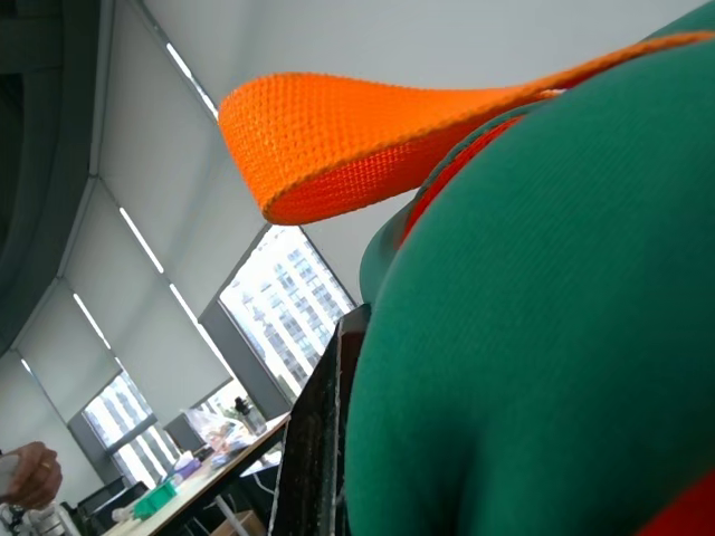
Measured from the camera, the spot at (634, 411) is 0.049 m away.
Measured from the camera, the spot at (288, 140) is 0.068 m away.
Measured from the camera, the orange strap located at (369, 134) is 0.066 m away.
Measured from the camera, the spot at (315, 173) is 0.065 m away.
